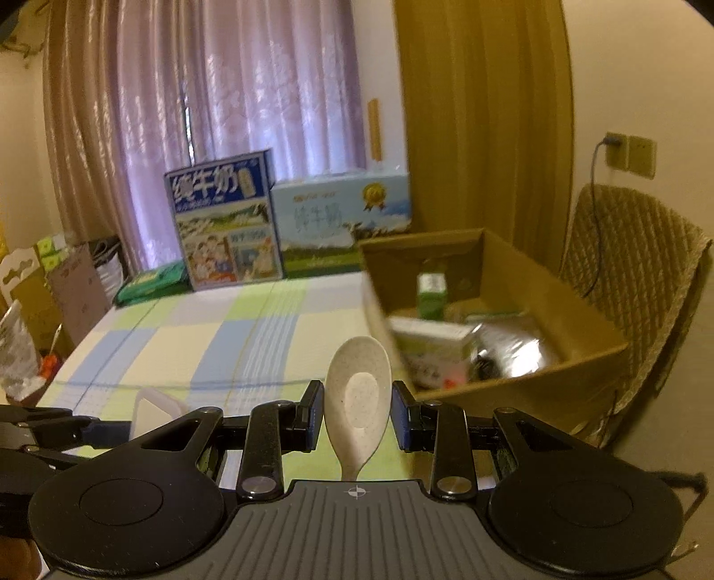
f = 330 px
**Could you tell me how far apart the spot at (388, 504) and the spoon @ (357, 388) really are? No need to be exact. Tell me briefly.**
approx 99 millimeters

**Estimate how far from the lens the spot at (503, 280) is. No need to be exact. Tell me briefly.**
It's 474 millimeters away.

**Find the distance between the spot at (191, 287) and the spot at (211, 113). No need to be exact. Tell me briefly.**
Roughly 1092 millimeters.

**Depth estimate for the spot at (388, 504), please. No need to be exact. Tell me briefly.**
About 50 millimeters from the camera.

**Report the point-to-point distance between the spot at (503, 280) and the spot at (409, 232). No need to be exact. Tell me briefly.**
About 255 millimeters.

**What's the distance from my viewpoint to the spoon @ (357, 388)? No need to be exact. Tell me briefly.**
It's roughly 149 millimeters from the lens.

